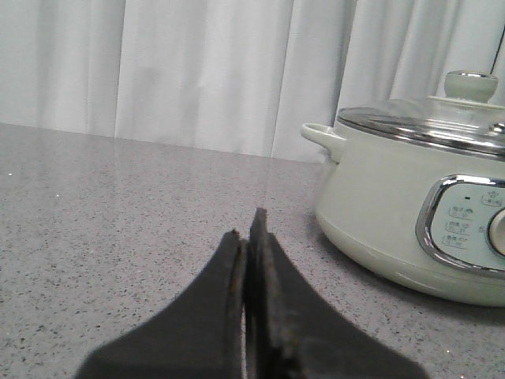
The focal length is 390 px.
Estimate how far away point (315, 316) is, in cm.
7.3
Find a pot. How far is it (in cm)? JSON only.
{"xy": [411, 201], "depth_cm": 31.0}
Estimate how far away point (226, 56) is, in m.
0.74
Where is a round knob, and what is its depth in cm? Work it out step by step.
Location: (474, 86)
Endpoints: (468, 99), (472, 72)
Apparent size = sqrt((472 - 468)**2 + (99 - 72)**2) = 27 px
Actual size ~ 2.5 cm
Depth = focal length * actual size / apparent size = 390 * 2.5 / 27 = 36.1 cm
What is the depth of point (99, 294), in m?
0.28
